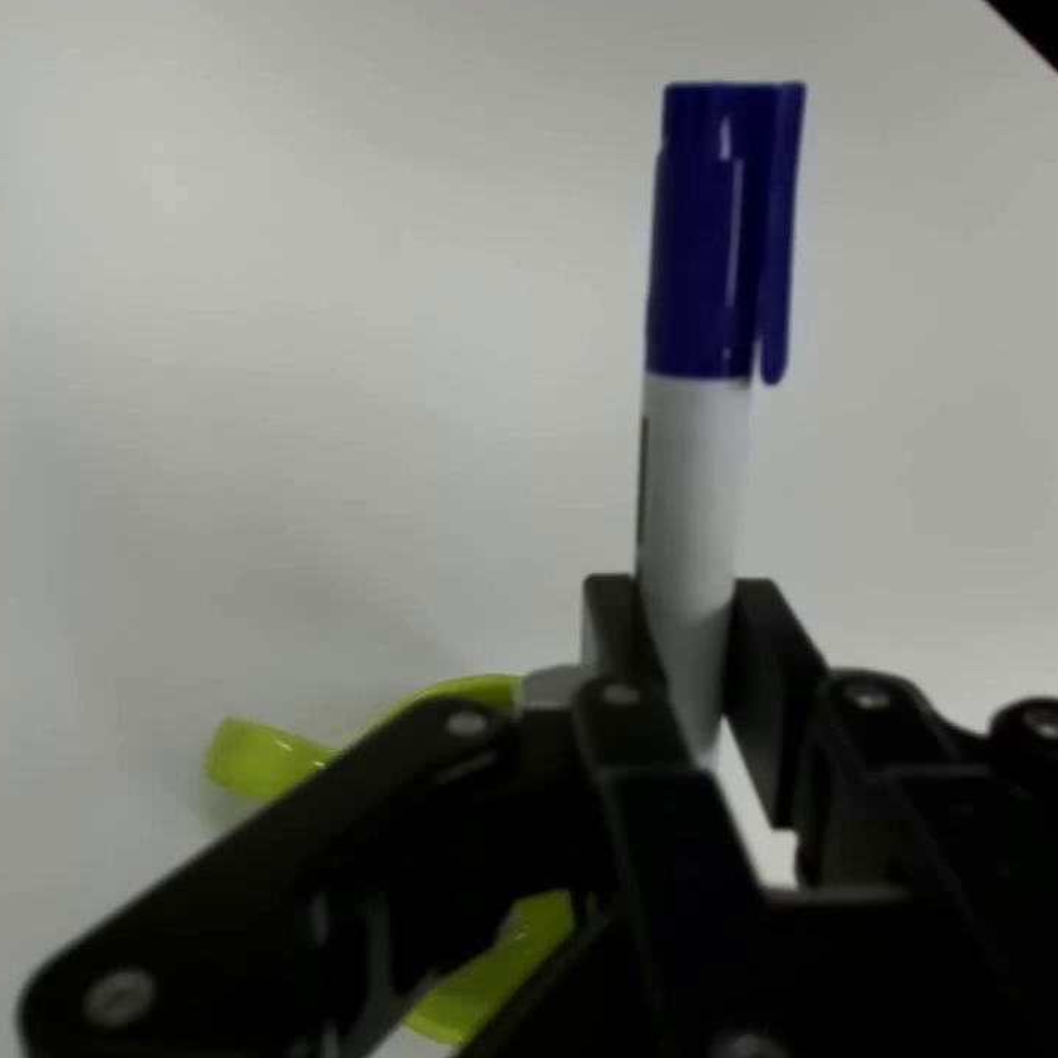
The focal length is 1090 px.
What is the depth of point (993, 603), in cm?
37.9
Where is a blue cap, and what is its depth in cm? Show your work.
Location: (732, 122)
Opposite edges: (714, 378), (733, 84)
Size in pixels = √((733 − 714)² + (378 − 84)²) = 295 px
Physical size ≈ 3.6 cm
Depth = focal length × physical size ÷ size in pixels = 1090 × 3.6 ÷ 295 = 13.3 cm
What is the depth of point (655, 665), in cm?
14.0
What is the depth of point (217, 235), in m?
0.382
